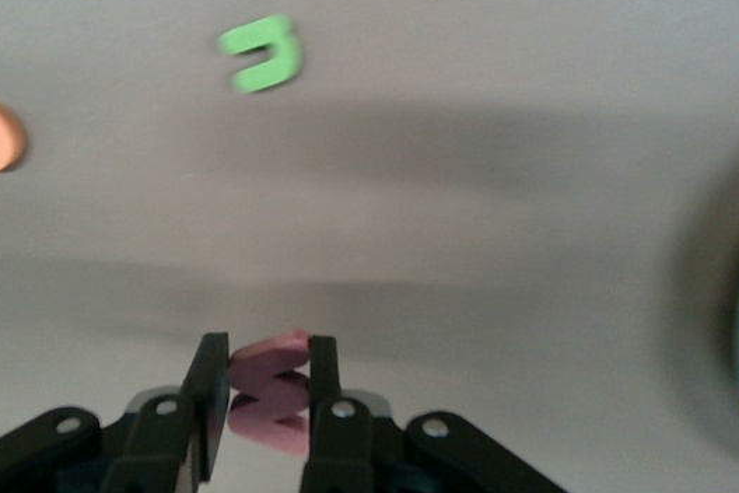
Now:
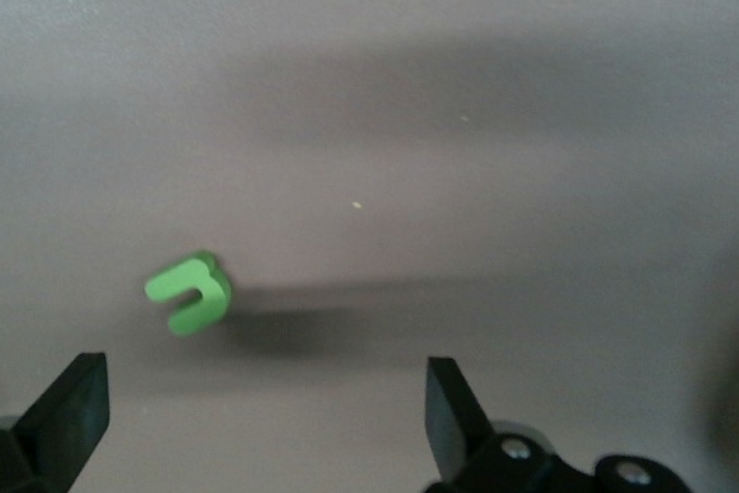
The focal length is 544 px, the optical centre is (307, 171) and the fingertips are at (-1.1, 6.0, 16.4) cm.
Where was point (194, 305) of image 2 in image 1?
[264, 63]
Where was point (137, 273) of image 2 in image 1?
[211, 31]
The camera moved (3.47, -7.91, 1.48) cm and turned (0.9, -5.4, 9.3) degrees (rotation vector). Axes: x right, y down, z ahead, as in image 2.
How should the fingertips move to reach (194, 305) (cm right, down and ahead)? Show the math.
Same point in image 1: (264, 63)
Lens distortion: small
Without the rotation = (264, 63) rotated by (-0.9, 5.4, -9.3) degrees = (299, 76)
Parallax in y = 76 − 305 = -229 px
Pixels from centre = 76 − 171 = -95 px
Depth = (focal length × move down − pixels from centre × move ahead) ÷ parallax = (544 × (-7.91) − (-95) × 1.48) ÷ (-229) = (-4303.04 − (-140.6)) ÷ (-229) = -4162.44 ÷ (-229) = 18.2 cm
Right of the camera = (x − centre x) × depth ÷ focal length = (194 − 307) × 18.2 ÷ 544 = -3.8 cm
Down from the camera = (y − centre y) × depth ÷ focal length = (305 − 171) × 18.2 ÷ 544 = 4.5 cm
Offset = (right, down, depth) − fingertips = (-3.8, 4.5, 18.2) − (-1.1, 6.0, 16.4) = (-2.7, -1.5, 1.8) cm
Is that point where the fingertips would close? no
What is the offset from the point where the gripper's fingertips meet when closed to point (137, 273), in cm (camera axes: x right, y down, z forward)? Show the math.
Same point in image 1: (211, 31)
Lens distortion: small
Without the rotation = (211, 31) rotated by (-0.9, 5.4, -9.3) degrees = (243, 55)
Parallax in y = 55 − 273 = -218 px
Pixels from centre = 55 − 171 = -116 px
Depth = (focal length × move down − pixels from centre × move ahead) ÷ parallax = (544 × (-7.91) − (-116) × 1.48) ÷ (-218) = (-4303.04 − (-171.68)) ÷ (-218) = -4131.36 ÷ (-218) = 19.0 cm
Right of the camera = (x − centre x) × depth ÷ focal length = (137 − 307) × 19.0 ÷ 544 = -5.9 cm
Down from the camera = (y − centre y) × depth ÷ focal length = (273 − 171) × 19.0 ÷ 544 = 3.6 cm
Offset = (right, down, depth) − fingertips = (-5.9, 3.6, 19.0) − (-1.1, 6.0, 16.4) = (-4.8, -2.4, 2.6) cm
Is that point where the fingertips would close? no
